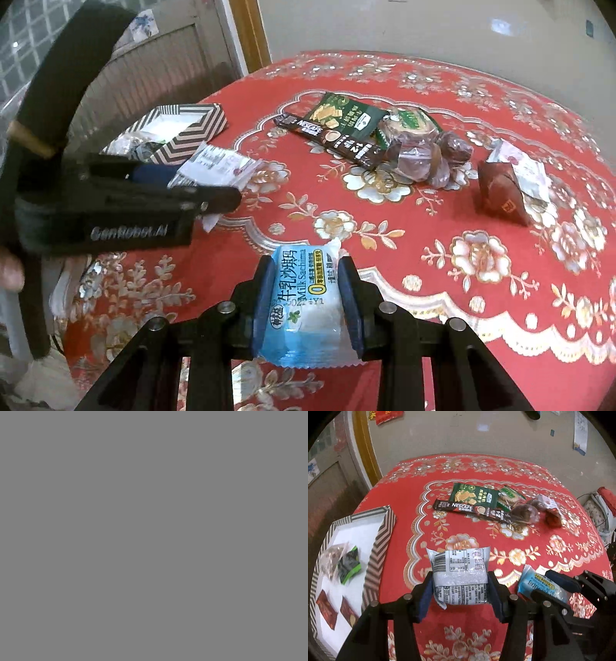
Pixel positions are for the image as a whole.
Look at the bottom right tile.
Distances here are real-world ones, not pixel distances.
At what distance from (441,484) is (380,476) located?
1.849ft

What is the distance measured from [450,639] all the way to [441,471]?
0.42m

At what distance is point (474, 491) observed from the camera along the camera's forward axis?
0.730 feet

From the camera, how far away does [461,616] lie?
125mm

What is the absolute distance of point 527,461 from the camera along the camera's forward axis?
1.543 feet

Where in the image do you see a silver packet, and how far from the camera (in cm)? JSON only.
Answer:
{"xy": [460, 576], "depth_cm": 10.3}

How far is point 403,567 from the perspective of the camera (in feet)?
0.52

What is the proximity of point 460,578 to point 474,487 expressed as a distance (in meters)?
0.19

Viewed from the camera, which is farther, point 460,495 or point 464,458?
point 464,458

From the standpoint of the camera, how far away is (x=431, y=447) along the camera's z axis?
0.44 m

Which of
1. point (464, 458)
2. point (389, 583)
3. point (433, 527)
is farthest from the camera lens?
point (464, 458)

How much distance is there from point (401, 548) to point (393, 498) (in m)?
0.17

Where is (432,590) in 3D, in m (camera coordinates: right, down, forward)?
(-0.026, 0.044, 0.102)

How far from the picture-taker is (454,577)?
4.01 inches

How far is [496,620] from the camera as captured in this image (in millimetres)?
121

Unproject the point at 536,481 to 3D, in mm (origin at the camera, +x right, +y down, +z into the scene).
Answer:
(286, -234, 329)

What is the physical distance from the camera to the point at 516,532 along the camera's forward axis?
194mm

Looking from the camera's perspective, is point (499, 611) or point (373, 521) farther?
point (373, 521)
